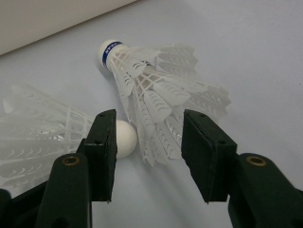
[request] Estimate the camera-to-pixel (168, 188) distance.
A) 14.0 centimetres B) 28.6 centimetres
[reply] A
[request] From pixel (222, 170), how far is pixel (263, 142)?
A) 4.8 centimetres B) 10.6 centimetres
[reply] B
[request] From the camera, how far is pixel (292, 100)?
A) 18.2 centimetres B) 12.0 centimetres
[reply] A
